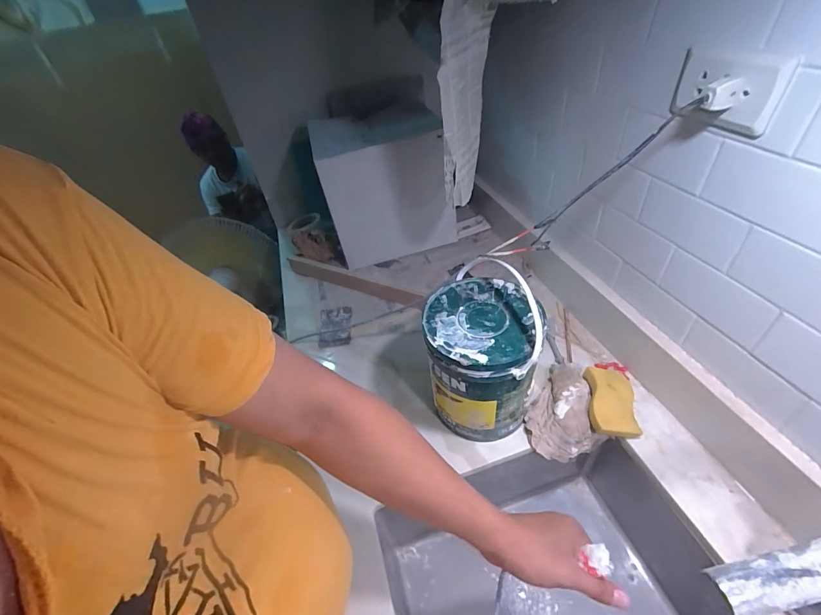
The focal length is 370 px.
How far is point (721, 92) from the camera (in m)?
0.383
